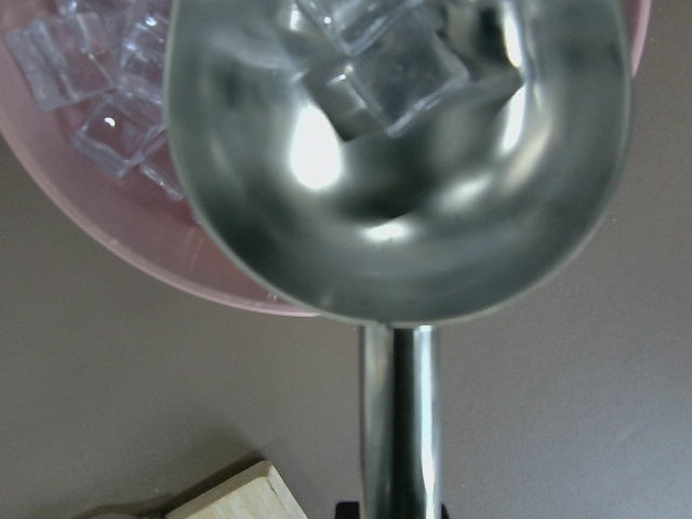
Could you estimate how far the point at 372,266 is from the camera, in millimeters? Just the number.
117
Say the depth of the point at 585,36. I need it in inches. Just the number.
4.6
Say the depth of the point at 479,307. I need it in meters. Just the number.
0.111
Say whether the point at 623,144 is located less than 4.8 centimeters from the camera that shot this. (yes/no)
No.
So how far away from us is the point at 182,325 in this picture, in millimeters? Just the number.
245
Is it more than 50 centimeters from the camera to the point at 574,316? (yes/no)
No.
